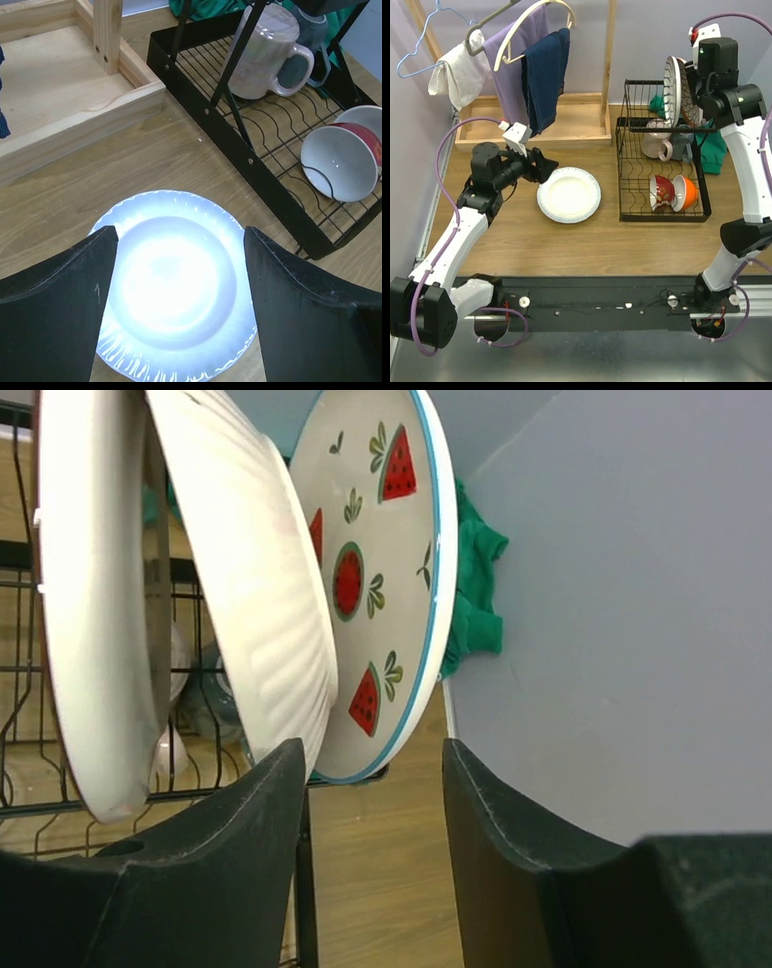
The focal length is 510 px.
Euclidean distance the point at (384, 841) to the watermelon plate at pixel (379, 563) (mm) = 391
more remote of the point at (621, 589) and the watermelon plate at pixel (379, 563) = point at (621, 589)
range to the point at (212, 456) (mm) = 141
